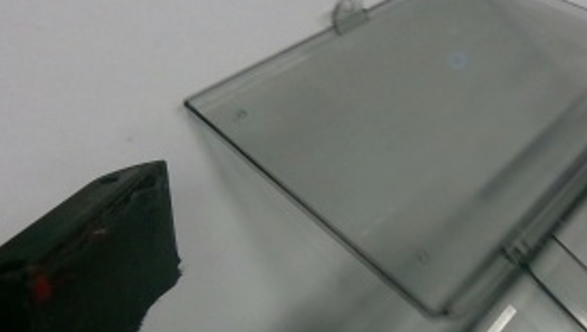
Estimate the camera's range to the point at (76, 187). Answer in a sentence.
Along the camera's viewing axis, the point at (76, 187) is 6.7 inches out.
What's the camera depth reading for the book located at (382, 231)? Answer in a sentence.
I'd need a view that shows the book, and this one doesn't.
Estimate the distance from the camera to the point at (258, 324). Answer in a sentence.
The point at (258, 324) appears at a camera distance of 6.0 inches.
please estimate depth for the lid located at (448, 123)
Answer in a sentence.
From the viewpoint of this photo, the lid located at (448, 123) is 8.0 inches away.
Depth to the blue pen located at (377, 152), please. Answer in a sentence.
I'd need a view that shows the blue pen, and this one doesn't.
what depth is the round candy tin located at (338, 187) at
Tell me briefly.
There isn't a round candy tin in this view.
